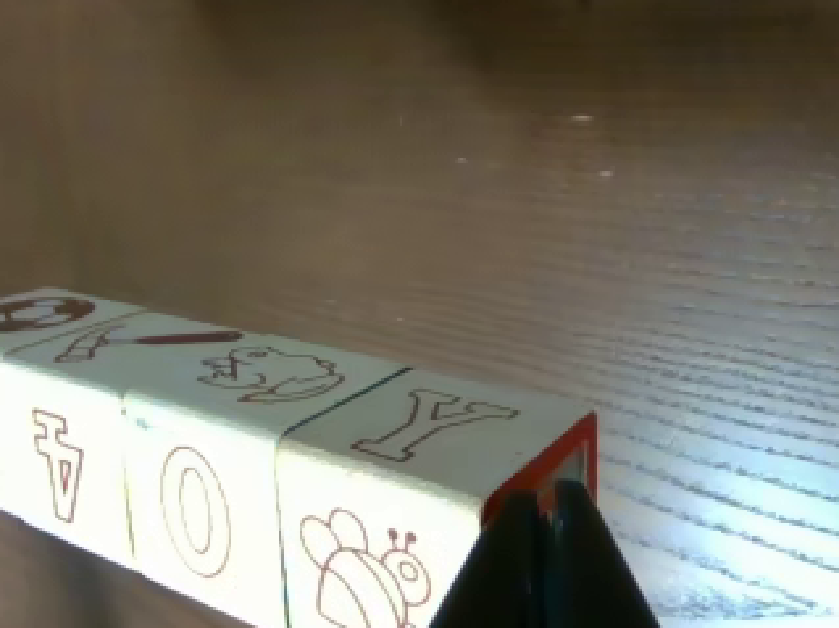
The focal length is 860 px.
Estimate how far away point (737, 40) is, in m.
0.220
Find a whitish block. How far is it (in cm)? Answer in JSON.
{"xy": [401, 469], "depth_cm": 9.8}
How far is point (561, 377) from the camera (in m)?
0.254
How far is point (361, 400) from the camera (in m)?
0.116
